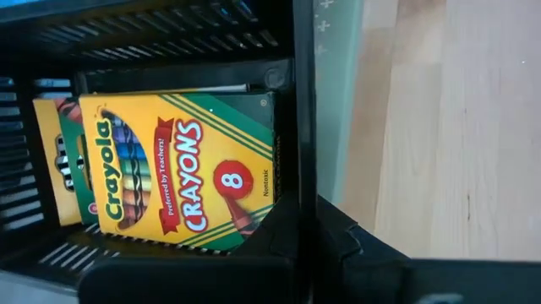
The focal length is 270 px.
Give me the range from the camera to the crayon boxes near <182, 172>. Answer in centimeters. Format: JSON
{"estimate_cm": 16}
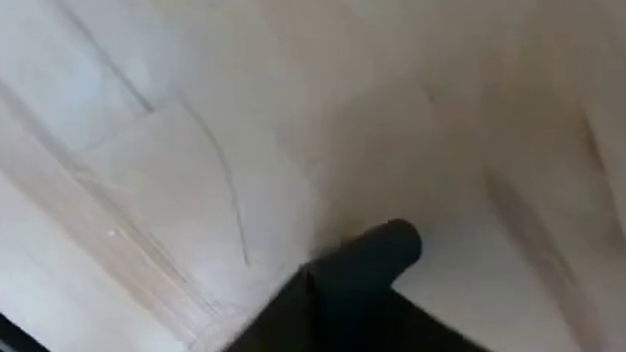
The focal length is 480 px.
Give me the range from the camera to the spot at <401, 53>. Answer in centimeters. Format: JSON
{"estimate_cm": 7}
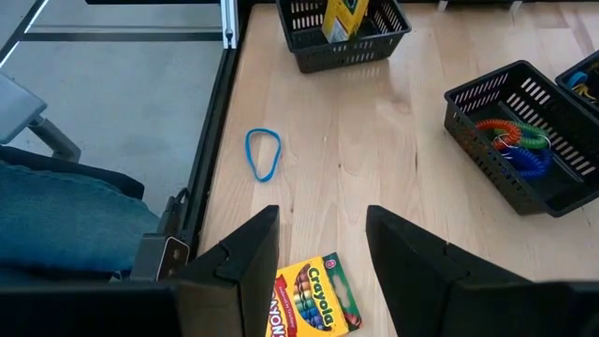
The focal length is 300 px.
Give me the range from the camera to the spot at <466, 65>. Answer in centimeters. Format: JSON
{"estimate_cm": 41}
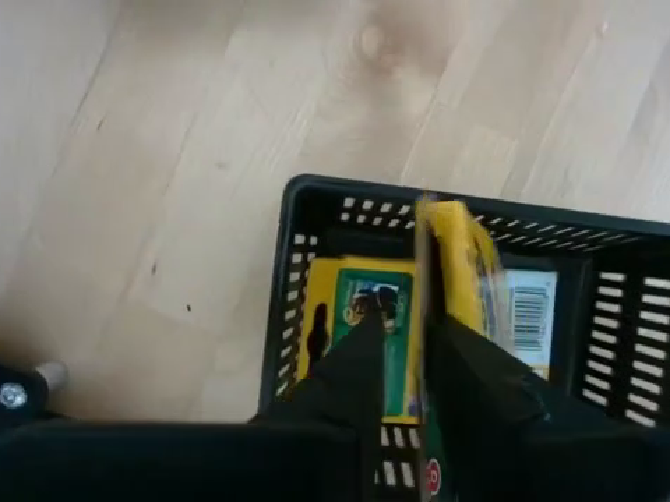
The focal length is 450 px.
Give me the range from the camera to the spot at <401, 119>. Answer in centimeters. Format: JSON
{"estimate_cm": 20}
